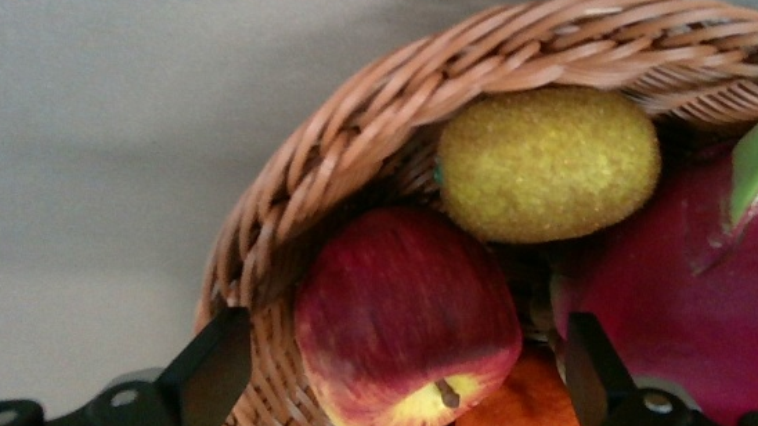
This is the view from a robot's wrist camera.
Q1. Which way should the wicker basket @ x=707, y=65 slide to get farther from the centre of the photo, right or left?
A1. Right.

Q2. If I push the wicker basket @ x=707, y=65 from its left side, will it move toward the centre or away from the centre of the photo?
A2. Away from the centre.

